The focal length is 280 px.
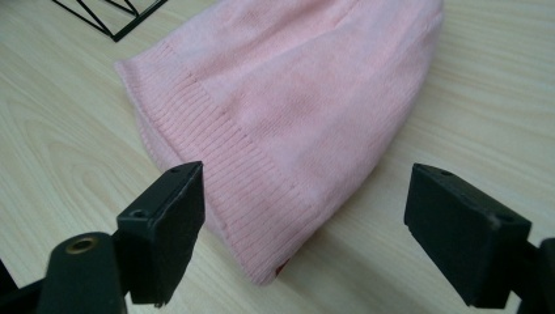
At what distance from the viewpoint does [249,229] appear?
14.2 centimetres

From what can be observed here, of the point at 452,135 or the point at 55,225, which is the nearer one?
the point at 452,135

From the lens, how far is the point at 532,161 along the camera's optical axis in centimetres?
15.2

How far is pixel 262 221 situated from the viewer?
0.14 meters

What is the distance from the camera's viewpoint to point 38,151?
0.733 ft

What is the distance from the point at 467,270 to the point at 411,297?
0.08 m

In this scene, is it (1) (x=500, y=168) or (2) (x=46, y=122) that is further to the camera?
(2) (x=46, y=122)

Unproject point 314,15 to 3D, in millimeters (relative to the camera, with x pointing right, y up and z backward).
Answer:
(27, 100, -198)

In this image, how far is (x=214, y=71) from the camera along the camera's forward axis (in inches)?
7.58

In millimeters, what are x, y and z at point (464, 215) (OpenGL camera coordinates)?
(48, -15, -72)

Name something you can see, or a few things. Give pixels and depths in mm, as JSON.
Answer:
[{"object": "beanie", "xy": [308, 104], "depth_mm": 167}]

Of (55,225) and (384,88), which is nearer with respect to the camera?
(384,88)

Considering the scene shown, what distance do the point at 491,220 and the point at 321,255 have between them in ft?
0.32

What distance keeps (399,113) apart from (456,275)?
0.09 meters

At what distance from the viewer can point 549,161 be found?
151mm

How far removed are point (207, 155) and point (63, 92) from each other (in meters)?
0.17

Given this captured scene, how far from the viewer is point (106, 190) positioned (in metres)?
0.20

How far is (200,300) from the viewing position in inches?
5.99
